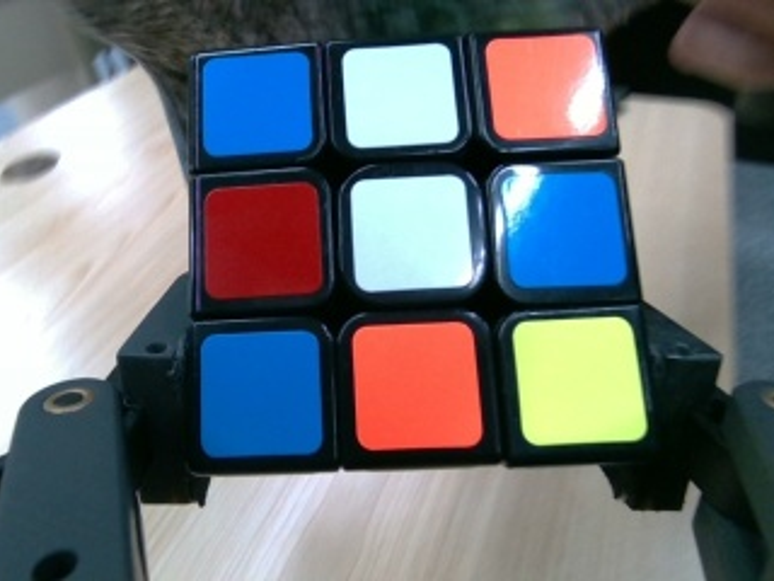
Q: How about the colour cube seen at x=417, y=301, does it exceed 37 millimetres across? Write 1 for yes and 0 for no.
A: 1
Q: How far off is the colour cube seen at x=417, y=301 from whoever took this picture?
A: 0.077 metres, roughly.
